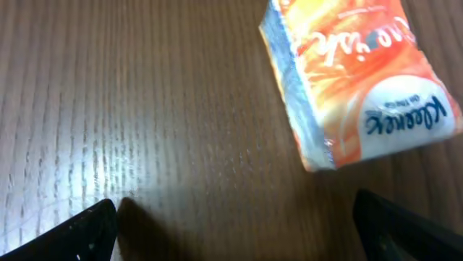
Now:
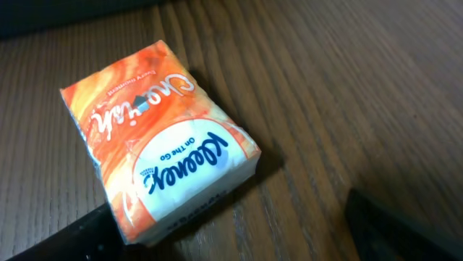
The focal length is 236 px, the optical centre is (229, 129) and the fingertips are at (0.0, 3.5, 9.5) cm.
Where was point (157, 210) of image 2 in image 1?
[369, 150]
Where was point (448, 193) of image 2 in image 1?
out of view
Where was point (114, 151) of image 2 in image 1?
[333, 80]
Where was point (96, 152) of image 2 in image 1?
[308, 73]
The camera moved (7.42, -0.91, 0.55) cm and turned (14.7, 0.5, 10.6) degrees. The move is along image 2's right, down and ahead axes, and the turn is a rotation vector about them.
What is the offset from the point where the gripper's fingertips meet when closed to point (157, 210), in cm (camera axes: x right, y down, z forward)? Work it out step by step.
In image 1: (369, 150)
Lens distortion: small
Corrected for the turn = (369, 150) rotated by (-14.7, -0.5, -10.6) degrees = (379, 185)
Disparity in x = 379 - 157 = 222 px
Pixels from centre = 379 - 229 = 150 px
Depth = (focal length * move right - pixels from centre * move ahead) / disparity = (236 * 7.42 - 150 * 0.55) / 222 = (1751.12 - 82.5) / 222 = 1668.62 / 222 = 7.5 cm
Right of the camera = (x - centre x) * depth / focal length = (157 - 229) * 7.5 / 236 = -2.3 cm
Down from the camera = (y - centre y) * depth / focal length = (210 - 129) * 7.5 / 236 = 2.6 cm
Offset = (right, down, depth) - fingertips = (-2.3, 2.6, 7.5) - (0.0, 3.5, 9.5) = (-2.3, -0.9, -2.0) cm
Between the fingers? maybe
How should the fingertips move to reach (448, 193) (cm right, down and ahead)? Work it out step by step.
In image 1: out of view, so can't triangulate
Depth by eye: about 10.0 cm
Right of the camera = (x - centre x) * depth / focal length = (448 - 229) * 10.0 / 236 = 9.3 cm
Down from the camera = (y - centre y) * depth / focal length = (193 - 129) * 10.0 / 236 = 2.7 cm
Offset = (right, down, depth) - fingertips = (9.3, 2.7, 10.0) - (0.0, 3.5, 9.5) = (9.3, -0.8, 0.5) cm
Between the fingers? no
